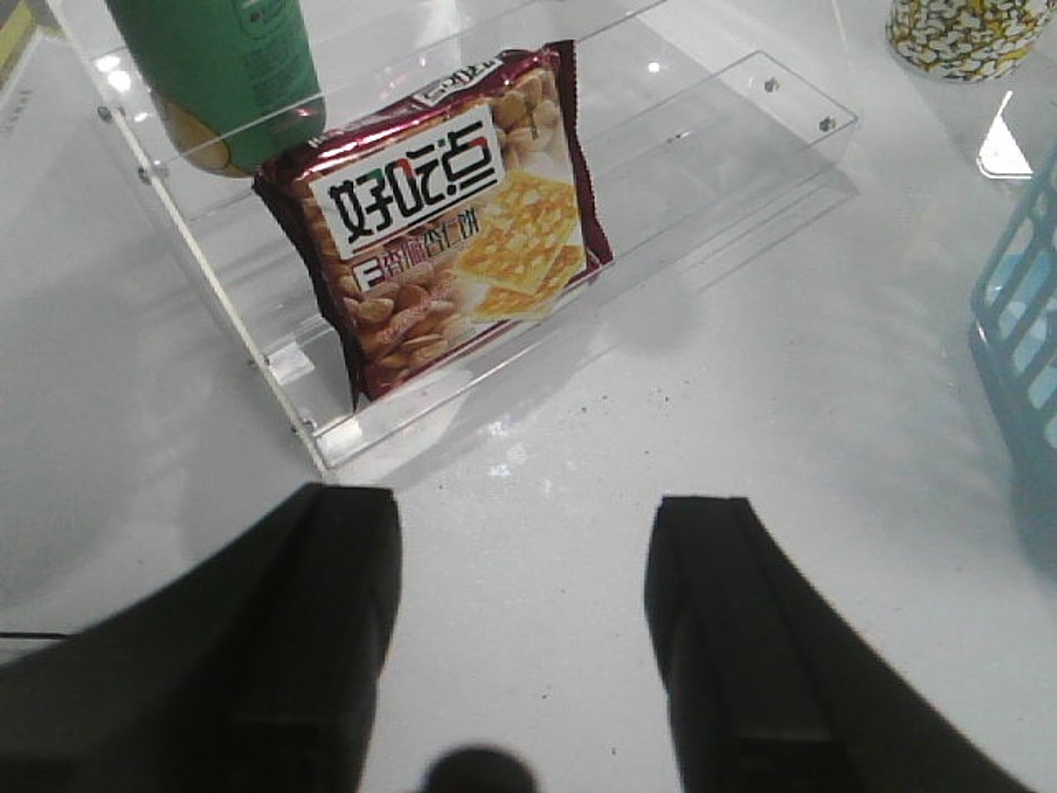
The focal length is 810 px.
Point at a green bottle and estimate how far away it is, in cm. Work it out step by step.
Position in the image: (225, 65)
Endpoints: (152, 93), (311, 55)
Apparent size = √((311 - 152)² + (93 - 55)²) = 163 px
True size ≈ 6.1 cm
Depth = focal length × true size / apparent size = 810 × 6.1 / 163 = 30.3 cm
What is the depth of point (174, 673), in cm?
7.0
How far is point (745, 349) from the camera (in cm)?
40.9
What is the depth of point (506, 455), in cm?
37.6
